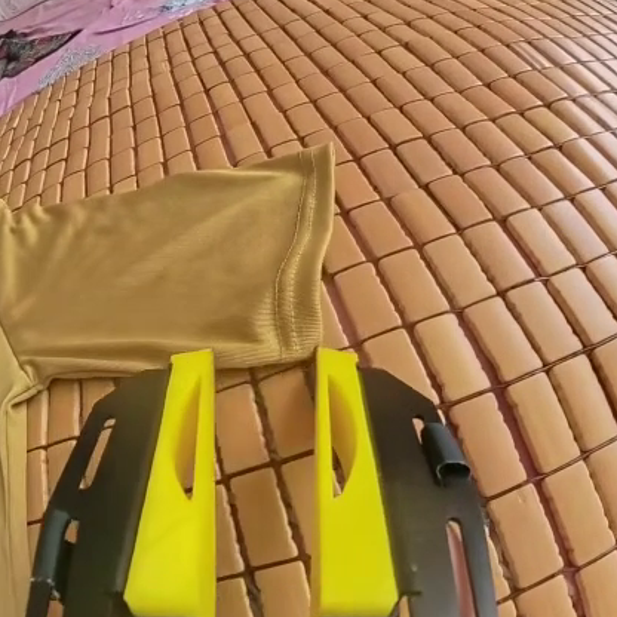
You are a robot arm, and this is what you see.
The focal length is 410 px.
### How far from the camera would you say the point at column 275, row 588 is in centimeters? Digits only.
13.5

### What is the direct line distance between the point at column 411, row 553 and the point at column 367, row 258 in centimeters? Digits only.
15.6

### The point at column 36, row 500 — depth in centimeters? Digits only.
16.4

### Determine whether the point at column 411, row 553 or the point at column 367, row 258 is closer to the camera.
point at column 411, row 553

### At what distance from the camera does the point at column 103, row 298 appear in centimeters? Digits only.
22.4

